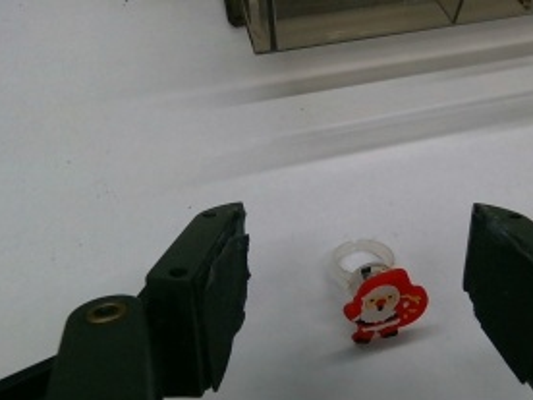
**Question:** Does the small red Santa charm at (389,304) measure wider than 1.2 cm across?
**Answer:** yes

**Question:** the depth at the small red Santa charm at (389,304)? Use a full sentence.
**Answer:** The camera sees the small red Santa charm at (389,304) at a depth of 4.6 in.

